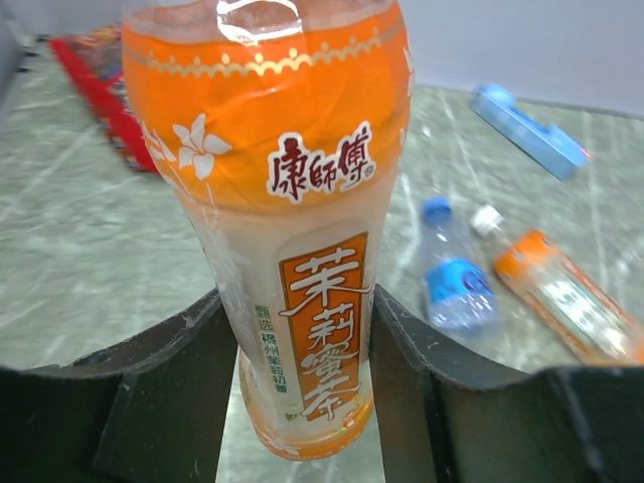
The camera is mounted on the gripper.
**Using depth, how far is the spot at pixel (x=309, y=50) from the spot at pixel (x=449, y=176) in millimeters?**
approx. 473 mm

**The spot at pixel (x=125, y=423) is how far from the camera in millimeters?**
approx. 61 mm

**I want to know how far the spot at pixel (x=125, y=423) is from the spot at pixel (x=353, y=92). Give it in millimeters.**
approx. 65 mm

**Need depth of the spot at pixel (x=353, y=92) from the camera. Give it in millimeters.**
approx. 66 mm

